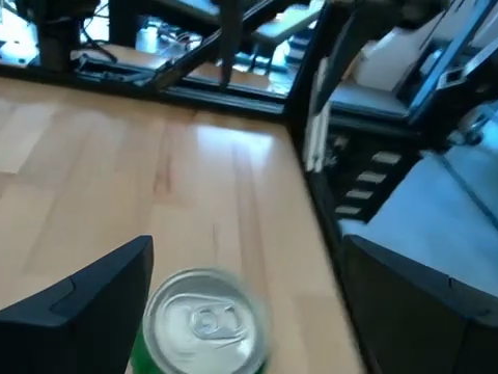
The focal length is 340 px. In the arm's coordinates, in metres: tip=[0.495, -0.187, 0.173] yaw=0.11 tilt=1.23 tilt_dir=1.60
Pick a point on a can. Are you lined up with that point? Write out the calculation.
Can: at (201, 337)
Where the gripper would land if it went straight down: (208, 328)
Offset right in the picture ~ -0.003 m
Offset up in the picture ~ -0.005 m
Picture right, in the arm's axes = (cos(yaw), sin(yaw)) = (cos(0.11), sin(0.11)) = (0.994, 0.110)
Picture up, in the arm's axes = (-sin(yaw), cos(yaw)) = (-0.110, 0.994)
Move = offset right * picture right + offset up * picture up = -0.003 * (0.994, 0.110) + (-0.005) * (-0.110, 0.994) = (-0.002, -0.005) m
Target = tip + move = (0.495, -0.187) + (-0.002, -0.005) = (0.493, -0.192) m
Distance to move = sqrt((-0.002)**2 + (-0.005)**2) = 0.005 m
Lined up (within 0.02 m)? 0.005 < 0.02, so yes
